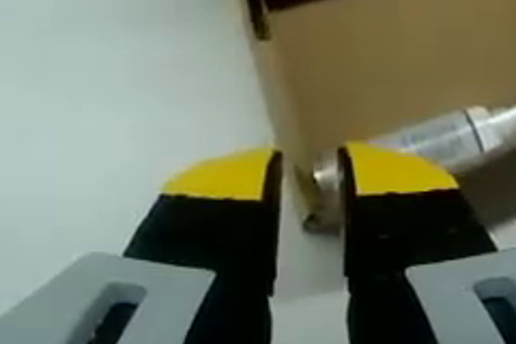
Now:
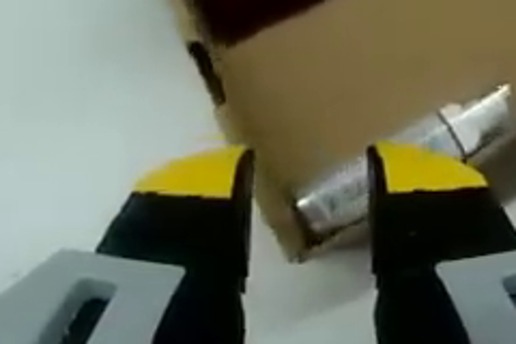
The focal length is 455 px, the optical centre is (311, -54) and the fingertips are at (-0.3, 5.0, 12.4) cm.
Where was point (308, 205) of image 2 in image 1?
[321, 180]
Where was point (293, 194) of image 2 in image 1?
[314, 166]
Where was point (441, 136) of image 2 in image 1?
[465, 136]
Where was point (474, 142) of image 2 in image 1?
[493, 147]
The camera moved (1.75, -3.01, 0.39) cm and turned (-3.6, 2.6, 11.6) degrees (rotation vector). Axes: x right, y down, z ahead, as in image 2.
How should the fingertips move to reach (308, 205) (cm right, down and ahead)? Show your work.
Match in image 1: (321, 180)
Lens distortion: too large to triangulate
Depth by eye ≈ 17.8 cm
Right of the camera ≈ -0.1 cm
Down from the camera ≈ 11.4 cm
Offset = (right, down, depth) − fingertips = (-0.1, 11.4, 17.8) − (-0.3, 5.0, 12.4) = (0.2, 6.4, 5.4) cm
Would closing now pinch that exact spot? no
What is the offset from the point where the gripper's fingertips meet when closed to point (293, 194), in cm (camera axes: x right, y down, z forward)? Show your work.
Match in image 1: (314, 166)
Lens distortion: too large to triangulate
Depth by eye ≈ 18.6 cm
Right of the camera ≈ -0.8 cm
Down from the camera ≈ 11.3 cm
Offset = (right, down, depth) − fingertips = (-0.8, 11.3, 18.6) − (-0.3, 5.0, 12.4) = (-0.5, 6.3, 6.2) cm
Would closing now pinch that exact spot? no
